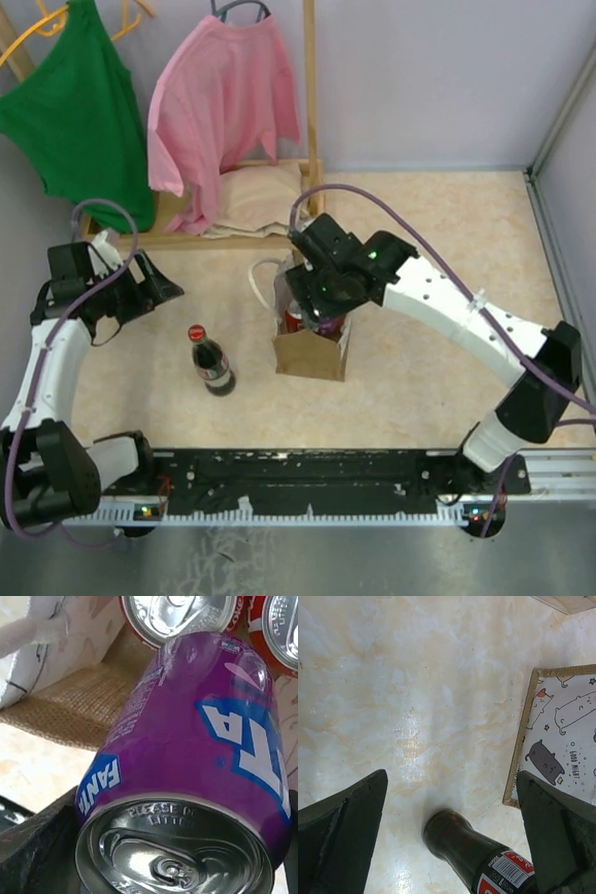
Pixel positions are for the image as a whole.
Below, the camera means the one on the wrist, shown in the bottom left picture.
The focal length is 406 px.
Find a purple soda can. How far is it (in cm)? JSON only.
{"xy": [190, 753], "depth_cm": 10.3}
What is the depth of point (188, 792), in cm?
9.7
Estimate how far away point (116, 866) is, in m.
0.110
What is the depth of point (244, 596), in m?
0.192
